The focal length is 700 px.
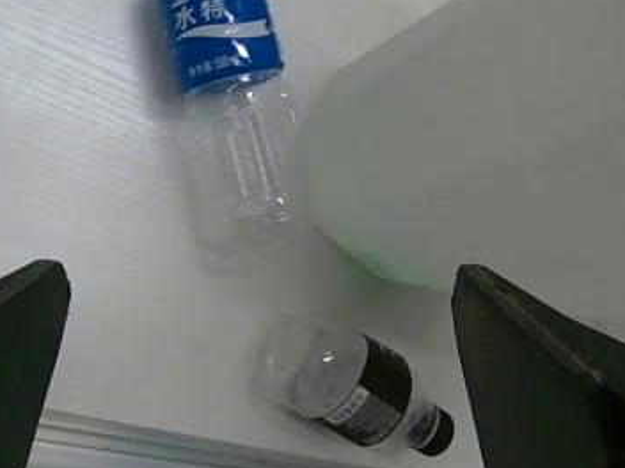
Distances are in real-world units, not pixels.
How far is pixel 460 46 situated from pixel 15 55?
0.782 feet

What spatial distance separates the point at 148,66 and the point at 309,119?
0.367 feet

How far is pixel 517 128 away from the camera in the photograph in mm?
277

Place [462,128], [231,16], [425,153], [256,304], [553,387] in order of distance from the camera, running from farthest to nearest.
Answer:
1. [256,304]
2. [231,16]
3. [425,153]
4. [462,128]
5. [553,387]

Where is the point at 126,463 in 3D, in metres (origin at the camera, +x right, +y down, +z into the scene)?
(-0.106, 0.131, 0.399)

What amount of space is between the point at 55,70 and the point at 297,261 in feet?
0.62

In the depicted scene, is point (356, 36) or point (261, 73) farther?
point (356, 36)

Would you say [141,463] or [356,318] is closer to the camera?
[141,463]

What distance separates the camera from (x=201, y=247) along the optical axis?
42.5cm

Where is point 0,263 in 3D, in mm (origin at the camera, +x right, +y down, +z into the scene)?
(-167, 16, 366)

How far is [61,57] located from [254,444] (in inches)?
10.23

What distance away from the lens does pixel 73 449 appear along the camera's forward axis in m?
0.38

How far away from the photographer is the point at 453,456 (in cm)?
51.7

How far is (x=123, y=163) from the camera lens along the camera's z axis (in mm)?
401

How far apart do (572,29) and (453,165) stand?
0.277ft

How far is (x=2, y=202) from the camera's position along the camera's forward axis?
1.203 ft

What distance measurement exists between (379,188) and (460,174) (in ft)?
0.24

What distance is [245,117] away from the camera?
1.449ft

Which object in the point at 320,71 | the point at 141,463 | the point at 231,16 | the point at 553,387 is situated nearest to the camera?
the point at 553,387

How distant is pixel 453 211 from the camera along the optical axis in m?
0.33

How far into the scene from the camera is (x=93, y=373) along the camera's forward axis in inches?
15.34

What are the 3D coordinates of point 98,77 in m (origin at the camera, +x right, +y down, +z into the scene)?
(-0.124, -0.091, 0.395)
